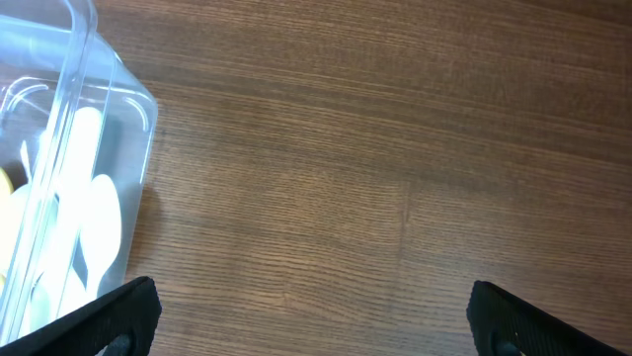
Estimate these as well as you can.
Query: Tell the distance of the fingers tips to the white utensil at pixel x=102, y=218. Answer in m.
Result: ~0.167 m.
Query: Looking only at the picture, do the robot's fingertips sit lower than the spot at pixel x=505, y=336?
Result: No.
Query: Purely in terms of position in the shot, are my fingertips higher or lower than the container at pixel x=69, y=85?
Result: Lower.
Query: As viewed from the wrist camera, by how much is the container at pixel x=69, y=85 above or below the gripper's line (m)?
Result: Up by 0.051 m.
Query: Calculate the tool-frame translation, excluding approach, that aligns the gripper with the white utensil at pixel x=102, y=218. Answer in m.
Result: Left by 0.132 m, down by 0.034 m.
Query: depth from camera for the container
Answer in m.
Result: ~0.131 m.
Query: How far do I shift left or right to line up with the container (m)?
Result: Left by 0.101 m.
